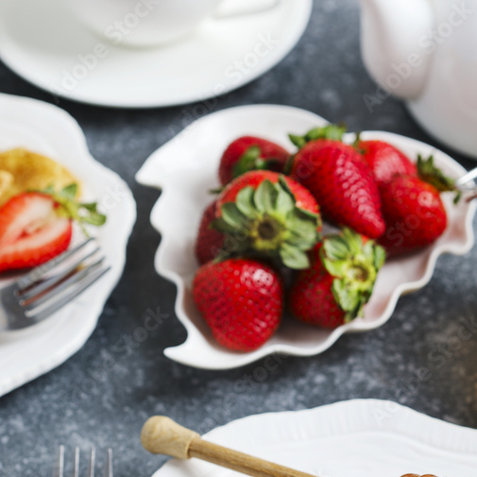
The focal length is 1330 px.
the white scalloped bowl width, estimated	16 centimetres
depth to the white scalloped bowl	66 centimetres
